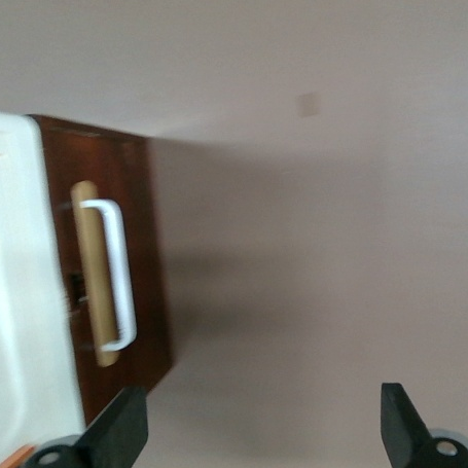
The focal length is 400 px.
<question>Which way should I jog the tool to line it up with the white handle seen at (110, 212), left or right?</question>
<answer>Left.</answer>
<question>In the wrist-mounted camera's picture, how far above or below the tool's aim does the white handle seen at (110, 212) appear?</question>
<answer>0.042 m up.</answer>
<question>Estimate depth: the white handle seen at (110, 212).</question>
<answer>~0.424 m.</answer>
